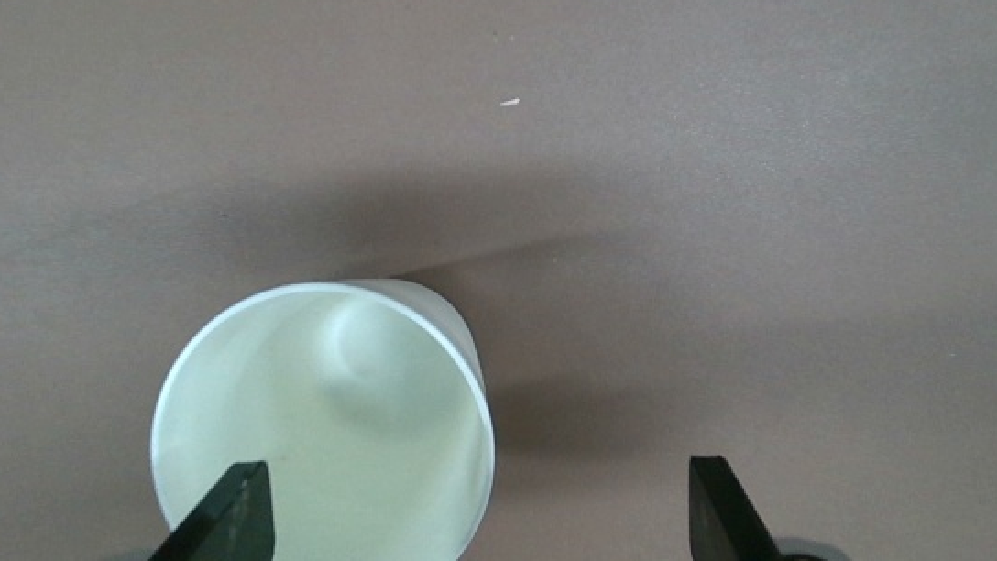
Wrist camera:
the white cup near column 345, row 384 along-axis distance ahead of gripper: 6.9 cm
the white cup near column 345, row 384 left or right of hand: Left
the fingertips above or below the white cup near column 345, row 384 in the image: Below
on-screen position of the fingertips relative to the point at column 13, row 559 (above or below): Above
